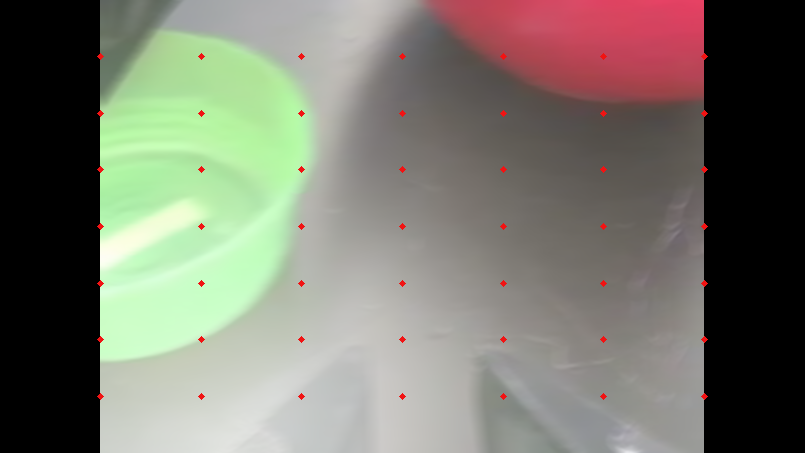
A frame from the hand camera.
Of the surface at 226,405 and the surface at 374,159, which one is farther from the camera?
surface at 374,159

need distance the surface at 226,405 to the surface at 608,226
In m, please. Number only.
0.146

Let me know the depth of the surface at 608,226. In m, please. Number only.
0.231

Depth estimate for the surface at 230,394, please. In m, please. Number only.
0.175

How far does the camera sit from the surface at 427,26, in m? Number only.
0.295

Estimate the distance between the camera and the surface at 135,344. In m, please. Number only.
0.167

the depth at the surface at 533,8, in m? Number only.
0.191

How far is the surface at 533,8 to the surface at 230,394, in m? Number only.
0.144

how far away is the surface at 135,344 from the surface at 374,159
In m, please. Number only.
0.115

